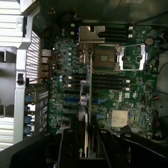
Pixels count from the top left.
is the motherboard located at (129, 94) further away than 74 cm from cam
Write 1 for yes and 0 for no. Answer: 0
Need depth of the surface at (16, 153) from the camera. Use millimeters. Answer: Approx. 76 mm.
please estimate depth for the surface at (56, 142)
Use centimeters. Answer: Approx. 9.8 cm.
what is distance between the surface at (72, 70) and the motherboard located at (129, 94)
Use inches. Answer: Approx. 6.5 in.
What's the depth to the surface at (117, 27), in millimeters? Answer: Approx. 368 mm.
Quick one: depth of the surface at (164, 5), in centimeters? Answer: Approx. 27.8 cm.
